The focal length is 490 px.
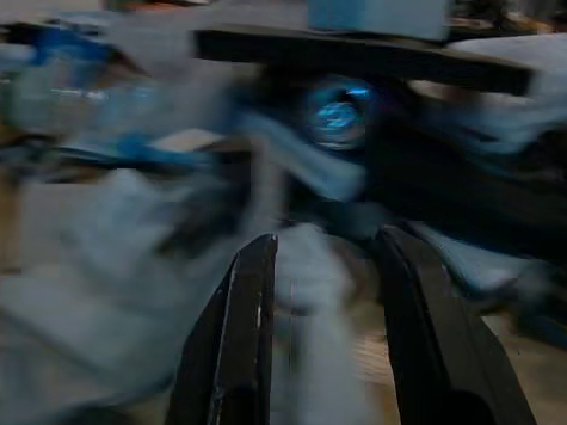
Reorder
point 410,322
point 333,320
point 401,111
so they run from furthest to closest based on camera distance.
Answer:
1. point 401,111
2. point 333,320
3. point 410,322

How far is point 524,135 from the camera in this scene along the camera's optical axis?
1.060 ft

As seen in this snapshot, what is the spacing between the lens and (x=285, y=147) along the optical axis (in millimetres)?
301

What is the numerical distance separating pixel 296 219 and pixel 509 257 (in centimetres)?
12.2

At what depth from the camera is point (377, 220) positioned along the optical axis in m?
0.287

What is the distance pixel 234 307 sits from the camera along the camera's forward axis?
8.1 centimetres

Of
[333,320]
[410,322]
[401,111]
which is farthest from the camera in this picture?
[401,111]

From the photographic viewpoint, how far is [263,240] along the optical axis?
3.98 inches

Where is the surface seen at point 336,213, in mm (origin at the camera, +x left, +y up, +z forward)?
(-31, 0, 289)

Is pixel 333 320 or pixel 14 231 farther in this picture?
pixel 14 231

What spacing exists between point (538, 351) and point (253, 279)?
0.736 ft

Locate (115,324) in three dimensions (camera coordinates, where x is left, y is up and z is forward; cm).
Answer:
(7.5, -5.0, 22.2)

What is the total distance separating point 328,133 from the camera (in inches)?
11.39

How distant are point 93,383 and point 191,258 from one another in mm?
75

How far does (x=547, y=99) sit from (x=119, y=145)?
0.996ft

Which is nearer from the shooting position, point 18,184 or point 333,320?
point 333,320

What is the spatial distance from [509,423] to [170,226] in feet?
0.734

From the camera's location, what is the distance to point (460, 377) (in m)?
0.069

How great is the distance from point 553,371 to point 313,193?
6.09 inches

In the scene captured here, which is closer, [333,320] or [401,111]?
[333,320]

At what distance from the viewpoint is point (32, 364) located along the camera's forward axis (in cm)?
21.4

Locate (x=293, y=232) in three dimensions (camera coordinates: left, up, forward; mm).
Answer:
(-5, -10, 247)

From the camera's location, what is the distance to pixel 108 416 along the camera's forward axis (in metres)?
0.192
